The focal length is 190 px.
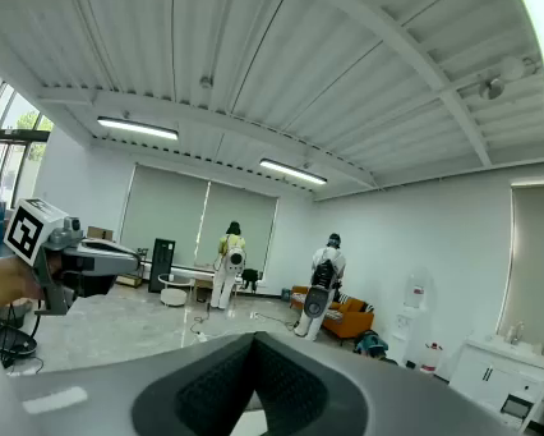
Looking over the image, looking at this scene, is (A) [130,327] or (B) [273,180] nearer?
(A) [130,327]

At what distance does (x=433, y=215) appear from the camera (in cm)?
269.3

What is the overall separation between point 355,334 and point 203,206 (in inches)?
172.91

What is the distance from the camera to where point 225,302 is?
3568mm

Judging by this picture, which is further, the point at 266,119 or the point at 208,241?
the point at 208,241

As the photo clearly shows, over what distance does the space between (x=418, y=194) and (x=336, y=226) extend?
2115 mm

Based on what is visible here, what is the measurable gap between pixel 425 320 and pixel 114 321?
4568 mm

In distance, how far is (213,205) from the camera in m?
4.804

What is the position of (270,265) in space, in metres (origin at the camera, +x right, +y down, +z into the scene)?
(-0.045, 1.314, 5.254)

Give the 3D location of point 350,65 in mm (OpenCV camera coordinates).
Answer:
(745, -1415, 1517)

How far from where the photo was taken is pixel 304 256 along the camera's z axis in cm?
563.2

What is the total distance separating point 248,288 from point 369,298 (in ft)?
10.130

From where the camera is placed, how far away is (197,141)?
11.703ft

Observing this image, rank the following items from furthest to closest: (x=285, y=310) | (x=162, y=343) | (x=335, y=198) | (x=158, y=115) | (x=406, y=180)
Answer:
1. (x=335, y=198)
2. (x=285, y=310)
3. (x=406, y=180)
4. (x=158, y=115)
5. (x=162, y=343)

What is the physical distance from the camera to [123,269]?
23.4 centimetres

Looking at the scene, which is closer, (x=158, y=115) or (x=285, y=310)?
(x=158, y=115)

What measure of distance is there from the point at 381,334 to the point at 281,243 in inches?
130.48

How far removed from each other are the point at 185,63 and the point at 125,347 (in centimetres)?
326.3

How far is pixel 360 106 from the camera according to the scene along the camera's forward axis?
202.9 centimetres

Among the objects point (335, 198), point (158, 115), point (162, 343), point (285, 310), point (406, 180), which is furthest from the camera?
point (335, 198)

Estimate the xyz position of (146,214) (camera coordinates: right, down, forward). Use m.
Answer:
(-3.062, -0.141, 4.159)

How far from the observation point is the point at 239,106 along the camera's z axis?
2423mm

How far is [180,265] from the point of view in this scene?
4.432 metres
